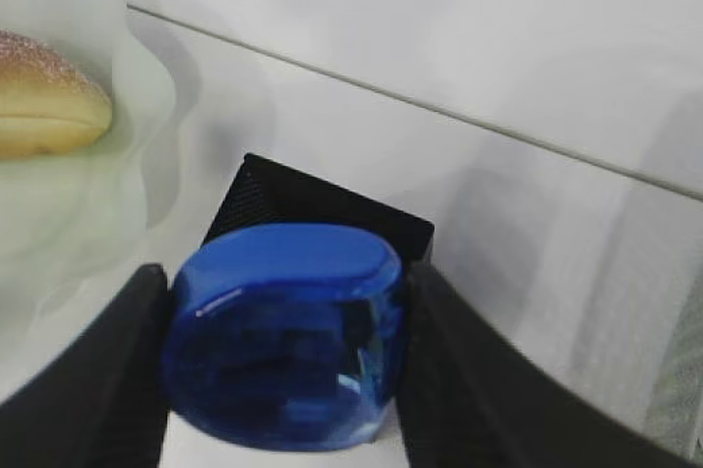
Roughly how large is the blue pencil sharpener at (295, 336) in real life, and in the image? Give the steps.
Actual size ~ 3.7 cm
Endpoints: (169, 336), (402, 336)
Apparent size = 402 - 169 = 233 px
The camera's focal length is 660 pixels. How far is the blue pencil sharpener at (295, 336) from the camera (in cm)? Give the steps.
Distance from the camera = focal length * actual size / apparent size = 660 * 3.7 / 233 = 10.5 cm
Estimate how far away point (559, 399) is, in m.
0.076
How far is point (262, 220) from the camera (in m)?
0.269
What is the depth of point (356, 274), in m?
0.098
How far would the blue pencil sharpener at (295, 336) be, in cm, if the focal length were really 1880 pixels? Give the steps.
Distance from the camera = focal length * actual size / apparent size = 1880 * 3.7 / 233 = 29.9 cm
